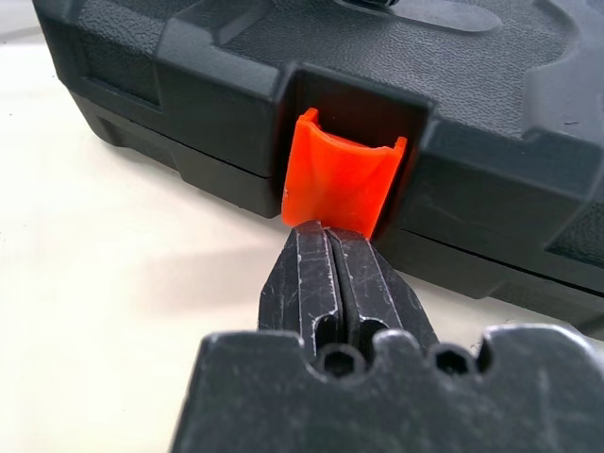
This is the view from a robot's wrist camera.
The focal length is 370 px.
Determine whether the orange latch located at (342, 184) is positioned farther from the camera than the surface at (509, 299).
No.
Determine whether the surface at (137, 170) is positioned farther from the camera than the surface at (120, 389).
Yes.
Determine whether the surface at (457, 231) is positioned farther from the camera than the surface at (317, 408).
Yes.
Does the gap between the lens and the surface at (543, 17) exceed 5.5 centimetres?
Yes.
